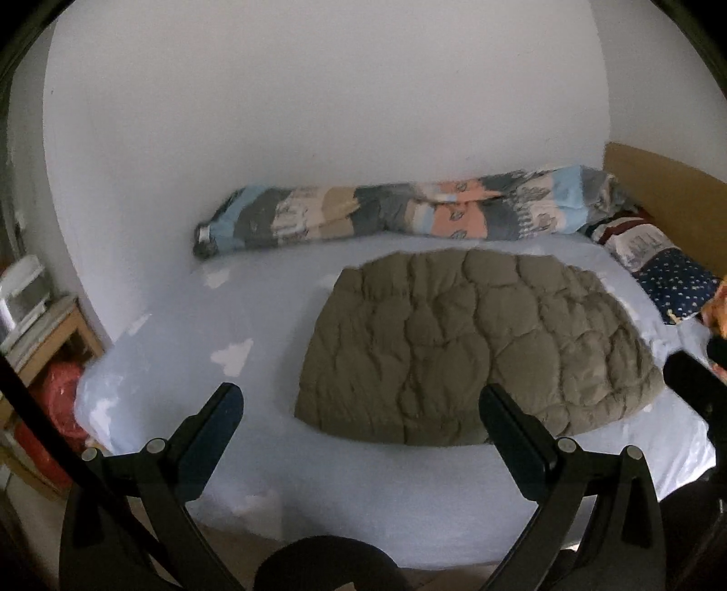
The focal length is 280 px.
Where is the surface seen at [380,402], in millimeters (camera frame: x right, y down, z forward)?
(20, 107, 292)

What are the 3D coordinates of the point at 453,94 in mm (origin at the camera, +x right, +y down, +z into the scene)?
(418, -955, 961)

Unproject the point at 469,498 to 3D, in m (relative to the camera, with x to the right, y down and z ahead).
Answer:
(0.123, 0.222, 0.246)

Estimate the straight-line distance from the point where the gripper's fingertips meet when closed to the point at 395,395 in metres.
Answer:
0.180

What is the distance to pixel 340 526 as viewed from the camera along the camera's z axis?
0.241 metres

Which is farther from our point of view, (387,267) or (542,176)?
(542,176)

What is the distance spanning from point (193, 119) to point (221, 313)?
87.1cm

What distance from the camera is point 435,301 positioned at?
388mm

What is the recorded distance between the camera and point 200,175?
3.054 feet

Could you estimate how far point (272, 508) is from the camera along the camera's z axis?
0.259 m

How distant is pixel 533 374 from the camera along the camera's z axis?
0.267 m

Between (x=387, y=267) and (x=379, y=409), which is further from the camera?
(x=387, y=267)

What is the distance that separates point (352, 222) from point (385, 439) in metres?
0.744

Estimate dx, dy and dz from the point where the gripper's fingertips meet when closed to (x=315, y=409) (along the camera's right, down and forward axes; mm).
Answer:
(-53, 85, 169)

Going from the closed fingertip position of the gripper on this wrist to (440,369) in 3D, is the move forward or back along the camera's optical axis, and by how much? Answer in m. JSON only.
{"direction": "forward", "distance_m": 0.170}

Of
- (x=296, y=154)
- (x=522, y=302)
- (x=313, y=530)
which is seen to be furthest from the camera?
(x=296, y=154)

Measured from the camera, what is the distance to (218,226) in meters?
0.919

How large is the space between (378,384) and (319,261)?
561 millimetres

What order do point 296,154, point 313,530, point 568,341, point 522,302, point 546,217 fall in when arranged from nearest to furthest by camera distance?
1. point 313,530
2. point 568,341
3. point 522,302
4. point 546,217
5. point 296,154

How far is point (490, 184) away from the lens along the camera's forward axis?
35.63 inches

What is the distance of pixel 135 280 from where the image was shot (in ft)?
2.180

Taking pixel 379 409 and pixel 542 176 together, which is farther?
pixel 542 176

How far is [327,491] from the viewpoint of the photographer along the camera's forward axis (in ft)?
0.911

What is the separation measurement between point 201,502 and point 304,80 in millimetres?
1527

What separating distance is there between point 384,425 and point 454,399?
80 mm

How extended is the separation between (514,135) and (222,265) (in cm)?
139.4

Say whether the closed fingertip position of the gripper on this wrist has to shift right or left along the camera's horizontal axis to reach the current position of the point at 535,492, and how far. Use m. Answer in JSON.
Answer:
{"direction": "right", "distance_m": 0.050}
